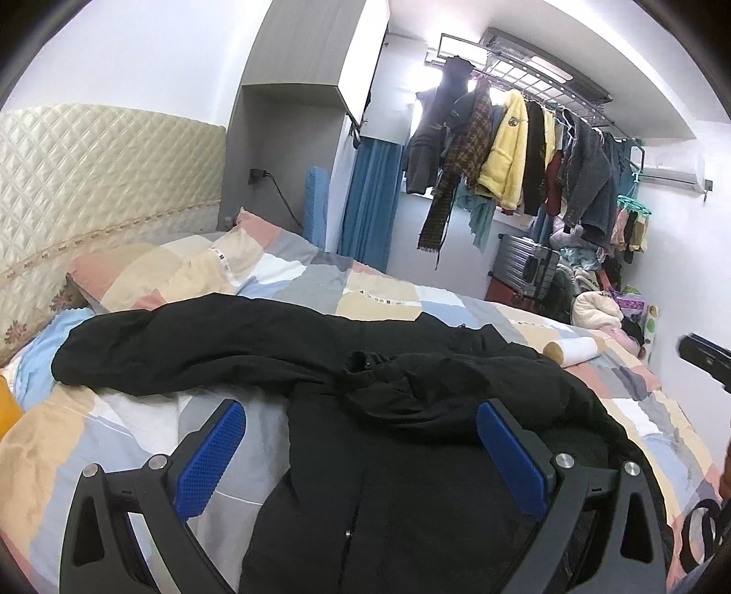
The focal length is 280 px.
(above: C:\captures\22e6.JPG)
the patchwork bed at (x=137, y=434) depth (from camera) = 237 millimeters
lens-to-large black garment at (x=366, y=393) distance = 316 millimeters
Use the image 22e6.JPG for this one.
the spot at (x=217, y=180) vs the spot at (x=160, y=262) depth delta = 439 millimeters
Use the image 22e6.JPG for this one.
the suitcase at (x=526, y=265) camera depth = 1813 millimeters
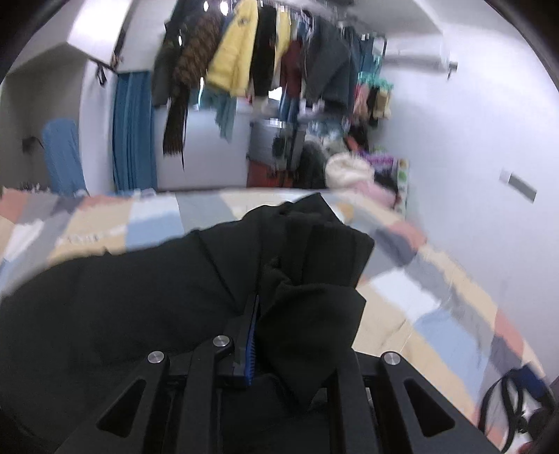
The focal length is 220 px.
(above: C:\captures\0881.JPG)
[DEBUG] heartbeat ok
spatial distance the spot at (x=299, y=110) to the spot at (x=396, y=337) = 2160 millimeters
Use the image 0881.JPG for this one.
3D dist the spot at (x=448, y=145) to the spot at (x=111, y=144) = 2808 millimeters
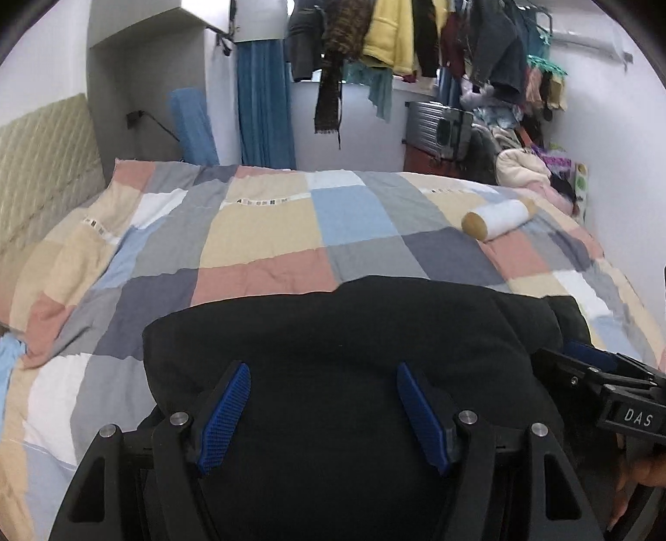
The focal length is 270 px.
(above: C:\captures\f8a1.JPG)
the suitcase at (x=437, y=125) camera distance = 1610 millimeters
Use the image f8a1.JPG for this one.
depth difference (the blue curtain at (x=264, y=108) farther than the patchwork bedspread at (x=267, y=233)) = 1170 millimeters
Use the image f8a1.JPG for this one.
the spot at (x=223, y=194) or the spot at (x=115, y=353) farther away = The spot at (x=223, y=194)
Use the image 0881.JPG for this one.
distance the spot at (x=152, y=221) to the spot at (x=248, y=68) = 881 millimeters
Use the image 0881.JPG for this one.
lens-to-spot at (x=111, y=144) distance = 1312 millimeters
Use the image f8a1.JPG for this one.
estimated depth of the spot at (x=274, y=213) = 610 millimeters
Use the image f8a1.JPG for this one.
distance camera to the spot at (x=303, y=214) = 611 millimeters
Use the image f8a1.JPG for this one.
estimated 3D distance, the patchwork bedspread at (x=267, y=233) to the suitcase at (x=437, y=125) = 1695 millimeters
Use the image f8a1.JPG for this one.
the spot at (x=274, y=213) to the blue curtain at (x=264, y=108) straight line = 1607 millimeters
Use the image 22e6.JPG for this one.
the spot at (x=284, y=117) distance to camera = 1211 millimeters
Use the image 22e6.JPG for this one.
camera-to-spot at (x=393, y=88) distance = 1631 millimeters
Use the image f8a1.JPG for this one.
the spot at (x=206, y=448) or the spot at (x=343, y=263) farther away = The spot at (x=343, y=263)
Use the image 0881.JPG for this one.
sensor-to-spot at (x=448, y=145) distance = 1161 millimeters
